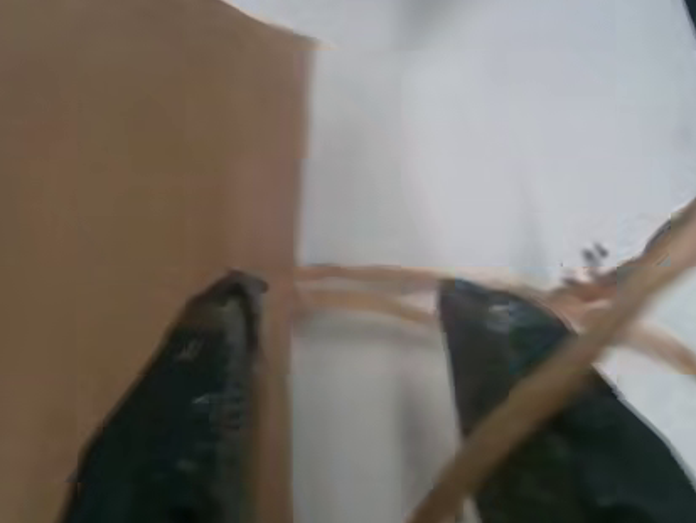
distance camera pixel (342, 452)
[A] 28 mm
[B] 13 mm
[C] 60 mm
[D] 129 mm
D
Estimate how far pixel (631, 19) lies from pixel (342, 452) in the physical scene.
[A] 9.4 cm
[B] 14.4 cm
B
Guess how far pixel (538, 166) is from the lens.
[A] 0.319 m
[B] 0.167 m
B
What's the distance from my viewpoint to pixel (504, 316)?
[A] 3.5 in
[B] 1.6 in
A
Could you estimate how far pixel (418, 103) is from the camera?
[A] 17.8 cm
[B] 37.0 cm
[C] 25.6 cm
A
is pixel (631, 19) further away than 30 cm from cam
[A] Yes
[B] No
B
